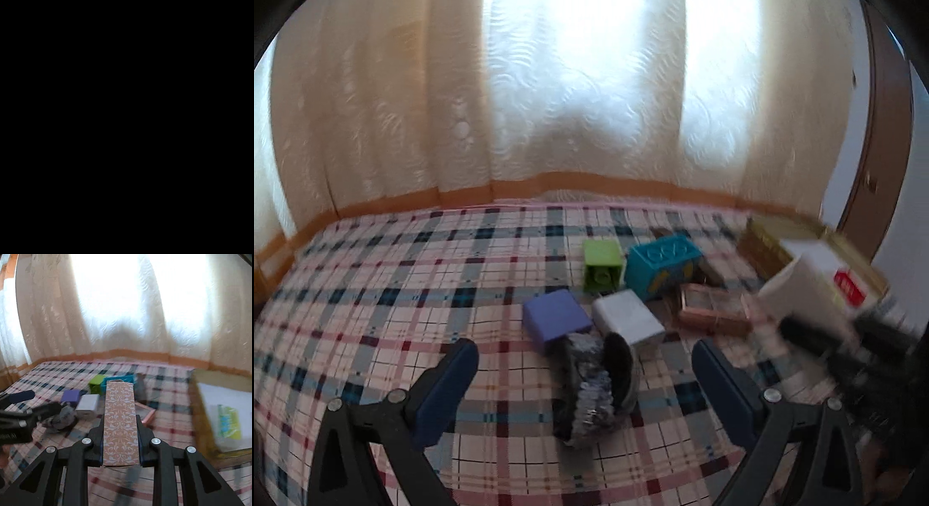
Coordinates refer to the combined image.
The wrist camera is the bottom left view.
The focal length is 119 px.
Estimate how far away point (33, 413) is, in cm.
10.0
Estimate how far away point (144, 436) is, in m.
0.08
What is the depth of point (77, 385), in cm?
31.3
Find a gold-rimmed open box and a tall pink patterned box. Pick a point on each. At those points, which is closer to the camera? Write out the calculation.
Gold-rimmed open box: at (202, 409), depth ≈ 13.9 cm
Tall pink patterned box: at (120, 421), depth ≈ 8.9 cm
Comparison: 8.9 < 13.9
Closer: tall pink patterned box
